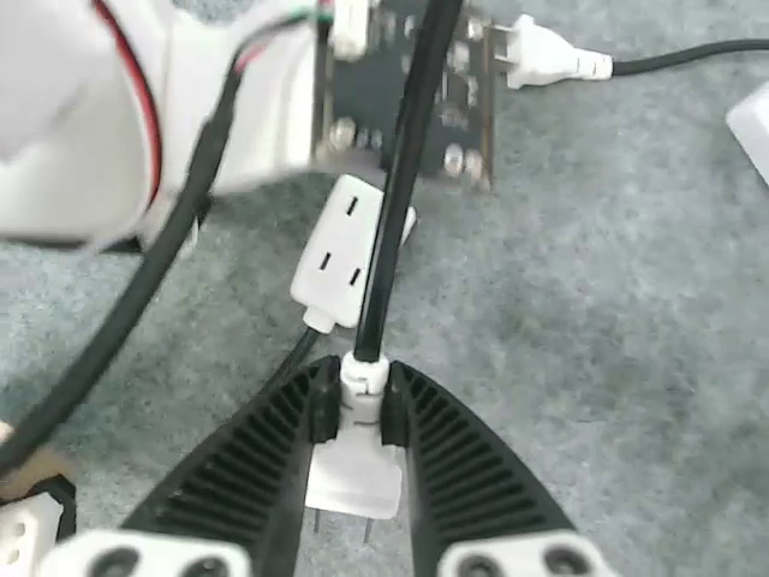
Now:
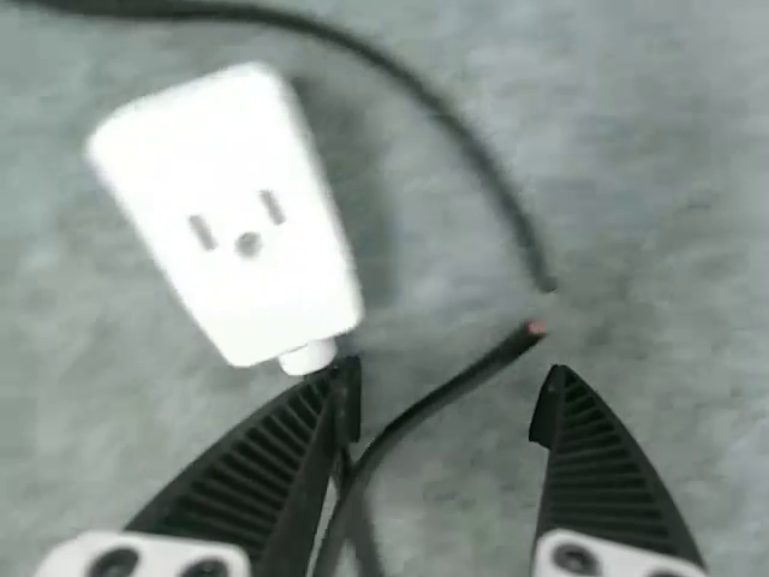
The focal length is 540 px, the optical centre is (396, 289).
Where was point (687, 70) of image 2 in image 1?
out of view
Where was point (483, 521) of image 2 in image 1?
out of view
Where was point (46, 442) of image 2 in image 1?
[640, 293]
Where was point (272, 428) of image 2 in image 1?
on the gripper
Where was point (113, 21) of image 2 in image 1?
[641, 69]
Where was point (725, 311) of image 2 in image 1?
out of view
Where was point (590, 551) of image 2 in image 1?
on the gripper
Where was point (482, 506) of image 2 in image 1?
out of view
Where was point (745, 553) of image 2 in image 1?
out of view
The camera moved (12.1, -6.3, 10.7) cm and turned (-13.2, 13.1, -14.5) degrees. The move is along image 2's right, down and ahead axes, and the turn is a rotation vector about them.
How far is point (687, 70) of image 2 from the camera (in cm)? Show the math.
Same point in image 1: out of view, so can't triangulate
Depth by eye ≈ 11.9 cm
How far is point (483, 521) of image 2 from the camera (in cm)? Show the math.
Same point in image 1: out of view, so can't triangulate
Depth by eye ≈ 14.2 cm
